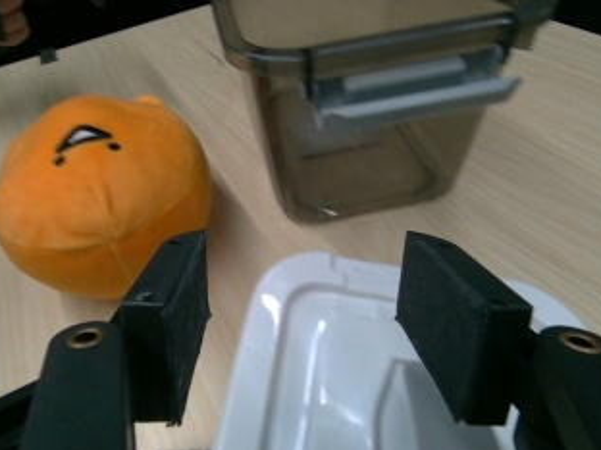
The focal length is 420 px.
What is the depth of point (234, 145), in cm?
36.5
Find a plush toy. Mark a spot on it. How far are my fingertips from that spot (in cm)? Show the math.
Where the fingertips would meet: at (296, 263), depth ≈ 11.2 cm
Plush toy: at (101, 191), depth ≈ 19.4 cm
Ahead = object depth - fingertip depth = 19.4 - 11.2 = 8.2 cm
Right of the fingertips ≈ -8.4 cm
Down from the fingertips ≈ -2.7 cm
Total distance = √(ahead² + right² + down²) = √(8.2² + (-8.4)² + (-2.7)²) = 12.0 cm
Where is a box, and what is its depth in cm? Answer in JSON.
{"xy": [376, 81], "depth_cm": 19.3}
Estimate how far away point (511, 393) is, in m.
0.07
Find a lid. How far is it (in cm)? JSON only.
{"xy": [287, 37], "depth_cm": 38.4}
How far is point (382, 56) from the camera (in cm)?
18.7
